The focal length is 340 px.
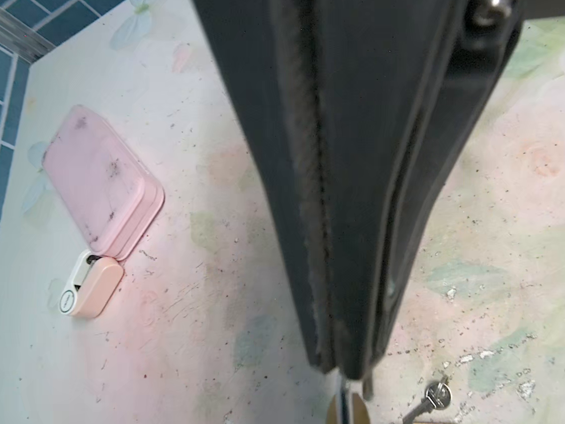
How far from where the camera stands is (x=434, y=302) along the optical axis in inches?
8.16

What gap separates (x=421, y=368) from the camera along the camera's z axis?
7.79 inches

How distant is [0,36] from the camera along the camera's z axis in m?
0.678

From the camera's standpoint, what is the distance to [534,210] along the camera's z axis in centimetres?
19.2

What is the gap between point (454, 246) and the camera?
0.212 m

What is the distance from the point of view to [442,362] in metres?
0.192

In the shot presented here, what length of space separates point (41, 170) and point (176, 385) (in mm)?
391

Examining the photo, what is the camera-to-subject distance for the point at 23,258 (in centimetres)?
50.6

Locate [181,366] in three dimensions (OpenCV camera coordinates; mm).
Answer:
(-87, 129, 307)

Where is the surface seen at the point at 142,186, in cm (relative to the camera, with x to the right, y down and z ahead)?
(-13.2, -2.0, 36.8)

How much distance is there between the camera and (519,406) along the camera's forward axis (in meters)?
0.162

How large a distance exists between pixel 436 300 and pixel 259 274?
148mm

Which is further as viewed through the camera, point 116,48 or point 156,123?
point 116,48

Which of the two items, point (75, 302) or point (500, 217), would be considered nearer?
point (500, 217)

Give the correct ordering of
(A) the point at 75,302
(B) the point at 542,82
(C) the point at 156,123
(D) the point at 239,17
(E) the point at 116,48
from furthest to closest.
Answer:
(E) the point at 116,48 > (C) the point at 156,123 > (A) the point at 75,302 > (B) the point at 542,82 > (D) the point at 239,17

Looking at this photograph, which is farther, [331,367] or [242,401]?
[242,401]

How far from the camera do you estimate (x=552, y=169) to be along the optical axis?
0.637 ft

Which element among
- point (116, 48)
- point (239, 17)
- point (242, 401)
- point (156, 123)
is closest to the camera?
point (239, 17)

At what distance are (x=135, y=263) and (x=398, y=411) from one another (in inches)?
11.73

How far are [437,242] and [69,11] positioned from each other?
2.312 feet

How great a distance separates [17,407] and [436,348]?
0.464 meters

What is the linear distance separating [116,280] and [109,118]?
0.710 ft

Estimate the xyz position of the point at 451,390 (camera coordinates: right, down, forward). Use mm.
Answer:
(105, 103, 184)
